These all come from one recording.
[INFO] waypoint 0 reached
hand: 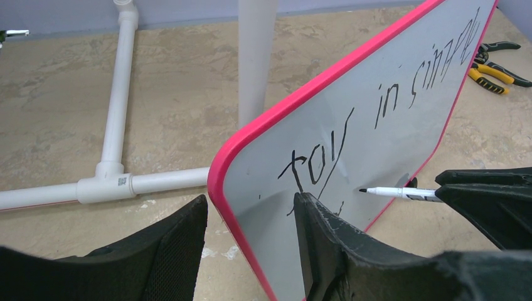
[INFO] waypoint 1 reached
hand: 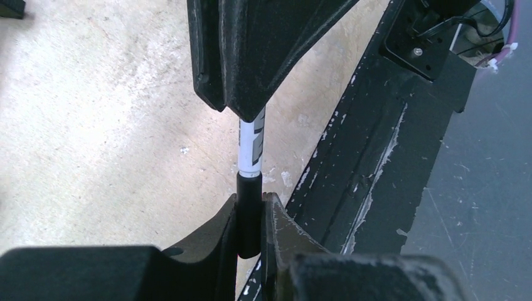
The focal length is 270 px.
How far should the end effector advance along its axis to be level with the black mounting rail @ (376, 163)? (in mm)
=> 81 millimetres more.
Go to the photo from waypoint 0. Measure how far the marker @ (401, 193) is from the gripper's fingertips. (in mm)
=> Roughly 144 millimetres.
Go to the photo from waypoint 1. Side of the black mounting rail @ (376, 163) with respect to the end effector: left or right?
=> The answer is right.
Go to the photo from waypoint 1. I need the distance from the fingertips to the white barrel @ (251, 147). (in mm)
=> Looks like 53 millimetres.
